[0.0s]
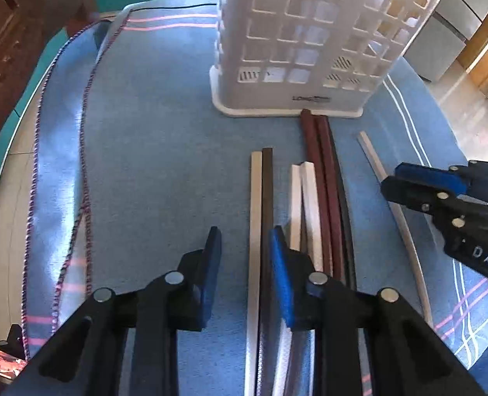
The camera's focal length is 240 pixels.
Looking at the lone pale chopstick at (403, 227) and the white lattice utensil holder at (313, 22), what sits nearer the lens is the white lattice utensil holder.
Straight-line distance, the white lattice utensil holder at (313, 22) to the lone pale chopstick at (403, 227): 6.1 in.
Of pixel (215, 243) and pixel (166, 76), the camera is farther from pixel (166, 76).
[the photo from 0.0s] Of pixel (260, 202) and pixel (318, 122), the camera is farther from pixel (318, 122).
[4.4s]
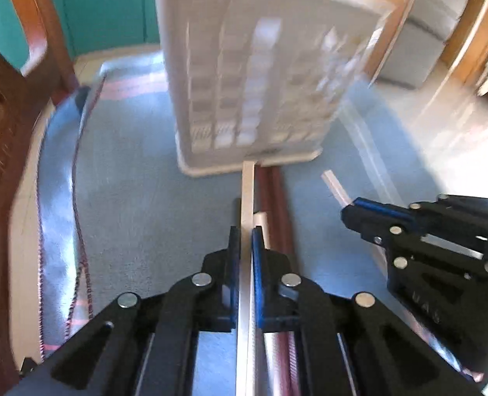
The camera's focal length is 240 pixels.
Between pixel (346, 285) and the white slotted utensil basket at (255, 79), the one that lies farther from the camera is pixel (346, 285).
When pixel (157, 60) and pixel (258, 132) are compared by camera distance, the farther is pixel (157, 60).
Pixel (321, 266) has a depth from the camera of 6.8 in.
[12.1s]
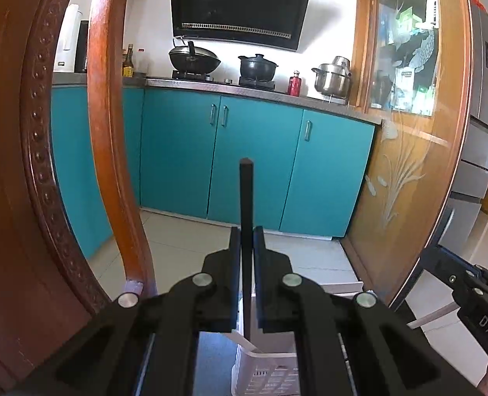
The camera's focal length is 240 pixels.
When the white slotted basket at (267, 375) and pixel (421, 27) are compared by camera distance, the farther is pixel (421, 27).
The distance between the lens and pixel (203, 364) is 10.5 in.
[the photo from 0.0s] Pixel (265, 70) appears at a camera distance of 5.3 in.
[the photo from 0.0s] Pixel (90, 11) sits 5.6 in from the camera.
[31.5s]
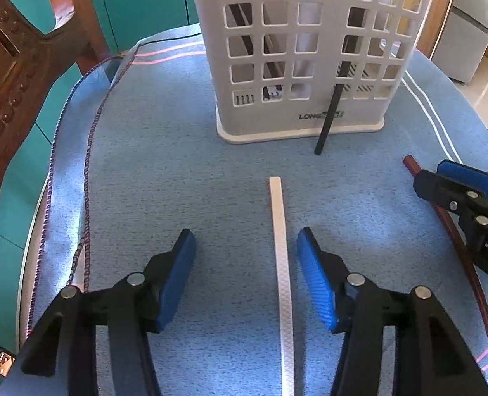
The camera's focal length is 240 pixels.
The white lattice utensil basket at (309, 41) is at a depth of 4.0 in.
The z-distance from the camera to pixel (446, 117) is 6.3 in.
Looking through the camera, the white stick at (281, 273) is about 4.6 in away.
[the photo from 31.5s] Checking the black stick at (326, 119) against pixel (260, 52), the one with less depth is pixel (260, 52).
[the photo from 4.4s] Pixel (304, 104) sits 6.0 in from the camera.
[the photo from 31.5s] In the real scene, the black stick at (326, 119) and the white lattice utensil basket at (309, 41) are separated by 2.2 in, point to point.
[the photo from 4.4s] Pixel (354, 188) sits 8.3 in from the camera.
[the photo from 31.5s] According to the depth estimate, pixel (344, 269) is 3.4 in from the camera.
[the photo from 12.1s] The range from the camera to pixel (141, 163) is 49.8 in.
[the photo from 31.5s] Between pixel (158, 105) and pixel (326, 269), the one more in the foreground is pixel (326, 269).
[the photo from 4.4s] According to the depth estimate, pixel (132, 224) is 6.6 in from the camera.
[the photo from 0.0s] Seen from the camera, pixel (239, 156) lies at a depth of 6.1 in.
